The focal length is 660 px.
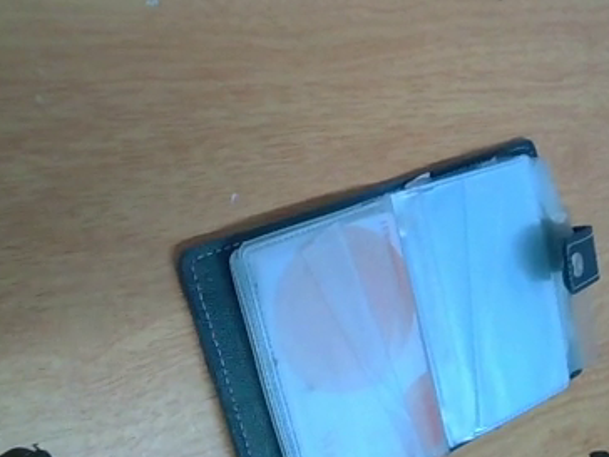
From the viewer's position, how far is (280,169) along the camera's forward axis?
0.210 meters

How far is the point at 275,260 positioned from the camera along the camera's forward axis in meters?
0.195

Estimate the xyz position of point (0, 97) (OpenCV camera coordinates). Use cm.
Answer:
(-7.7, -3.3, 16.9)

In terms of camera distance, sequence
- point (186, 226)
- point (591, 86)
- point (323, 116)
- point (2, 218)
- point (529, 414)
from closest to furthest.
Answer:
point (2, 218), point (186, 226), point (323, 116), point (529, 414), point (591, 86)

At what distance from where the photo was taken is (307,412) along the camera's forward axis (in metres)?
0.200

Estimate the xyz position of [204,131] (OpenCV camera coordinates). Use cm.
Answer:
(-3.0, -2.9, 19.7)

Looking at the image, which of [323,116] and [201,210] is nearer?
[201,210]

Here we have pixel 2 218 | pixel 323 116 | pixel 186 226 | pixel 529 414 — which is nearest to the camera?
pixel 2 218

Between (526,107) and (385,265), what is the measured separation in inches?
4.08

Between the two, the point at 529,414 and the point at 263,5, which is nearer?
the point at 263,5

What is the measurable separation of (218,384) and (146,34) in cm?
10.3

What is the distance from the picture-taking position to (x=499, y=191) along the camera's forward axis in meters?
0.246

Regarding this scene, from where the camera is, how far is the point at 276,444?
0.650ft

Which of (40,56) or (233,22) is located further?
(233,22)

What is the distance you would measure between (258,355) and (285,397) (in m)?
0.016

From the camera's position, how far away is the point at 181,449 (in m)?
0.190

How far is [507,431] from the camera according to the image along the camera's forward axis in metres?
0.260

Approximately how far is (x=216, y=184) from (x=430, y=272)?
0.267 feet

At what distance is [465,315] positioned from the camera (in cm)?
23.5

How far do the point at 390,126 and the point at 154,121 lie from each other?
0.086 meters

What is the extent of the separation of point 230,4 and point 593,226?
0.188 metres

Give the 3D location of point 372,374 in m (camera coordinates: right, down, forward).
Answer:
(0.022, 0.048, 0.213)

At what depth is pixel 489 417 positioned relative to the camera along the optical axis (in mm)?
240
